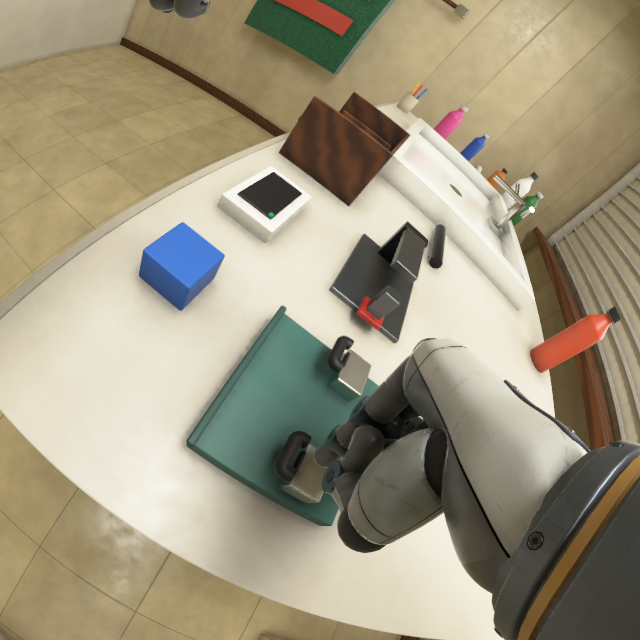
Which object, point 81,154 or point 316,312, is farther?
point 81,154

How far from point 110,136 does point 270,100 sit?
1231 mm

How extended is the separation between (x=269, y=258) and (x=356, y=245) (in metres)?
0.14

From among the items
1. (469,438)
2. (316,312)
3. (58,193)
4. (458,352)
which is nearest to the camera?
(469,438)

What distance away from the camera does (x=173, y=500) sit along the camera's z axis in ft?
0.59

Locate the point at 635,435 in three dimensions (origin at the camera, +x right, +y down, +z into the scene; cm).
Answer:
(111.7, 40.9, 73.1)

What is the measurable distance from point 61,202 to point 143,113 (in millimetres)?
991

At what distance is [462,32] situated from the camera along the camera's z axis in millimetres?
1337

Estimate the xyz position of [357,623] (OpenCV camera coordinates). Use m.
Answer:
(0.030, 0.245, 0.185)

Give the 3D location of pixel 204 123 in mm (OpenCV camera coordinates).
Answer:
(-792, -1347, 1885)

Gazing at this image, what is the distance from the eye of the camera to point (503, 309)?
641 millimetres

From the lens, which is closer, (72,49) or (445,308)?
(445,308)

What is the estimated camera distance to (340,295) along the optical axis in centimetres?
35.8

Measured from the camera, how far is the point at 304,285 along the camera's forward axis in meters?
0.34

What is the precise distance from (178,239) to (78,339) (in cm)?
11.1

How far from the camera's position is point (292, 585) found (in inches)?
7.25

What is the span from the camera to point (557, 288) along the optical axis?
1.38 meters

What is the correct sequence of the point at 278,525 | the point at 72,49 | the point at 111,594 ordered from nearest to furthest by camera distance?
1. the point at 278,525
2. the point at 111,594
3. the point at 72,49

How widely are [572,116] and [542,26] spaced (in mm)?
619

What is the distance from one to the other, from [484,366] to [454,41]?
7.539ft

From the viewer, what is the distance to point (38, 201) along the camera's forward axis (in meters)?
0.99

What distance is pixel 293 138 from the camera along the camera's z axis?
0.44 m
